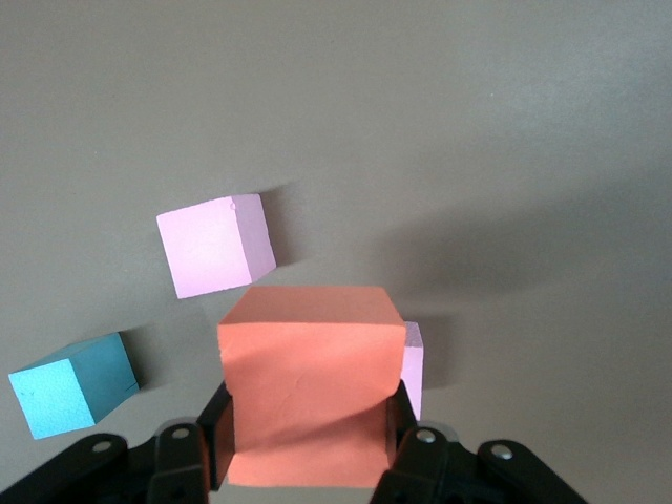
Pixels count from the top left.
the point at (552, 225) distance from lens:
0.315 metres
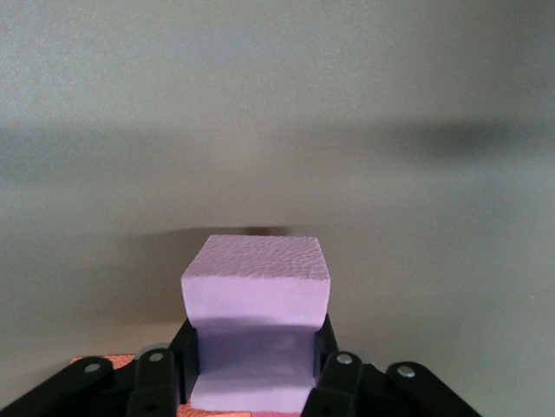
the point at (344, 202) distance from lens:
0.221 metres
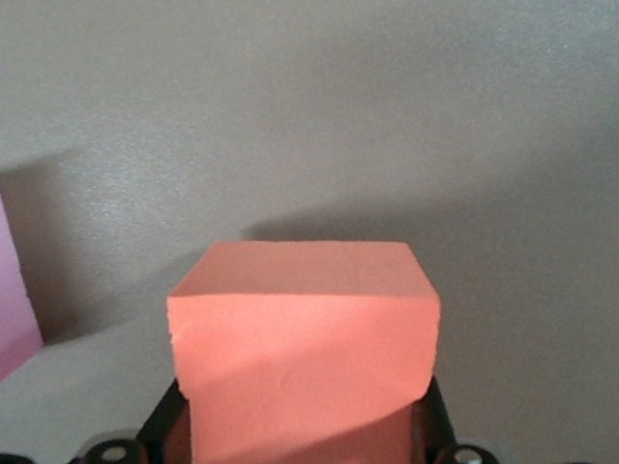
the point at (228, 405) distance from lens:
0.139 metres
